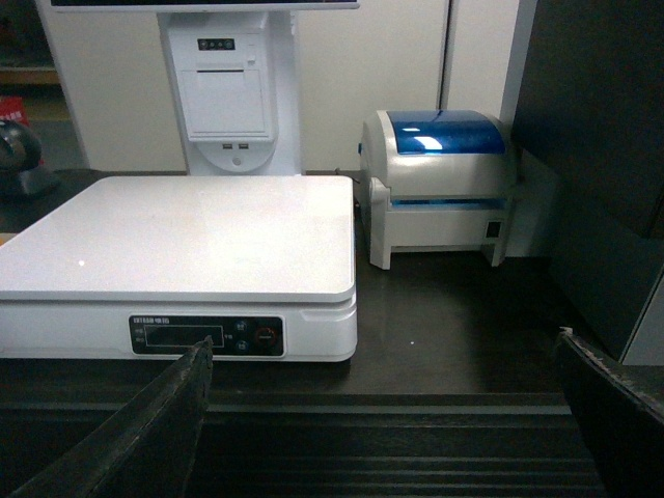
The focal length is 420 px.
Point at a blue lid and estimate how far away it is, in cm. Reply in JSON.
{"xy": [409, 123], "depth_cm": 50.4}
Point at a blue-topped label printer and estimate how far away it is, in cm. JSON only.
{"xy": [439, 170], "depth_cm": 47.8}
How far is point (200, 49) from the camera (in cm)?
54.5
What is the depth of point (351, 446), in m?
0.393
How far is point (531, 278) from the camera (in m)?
0.520
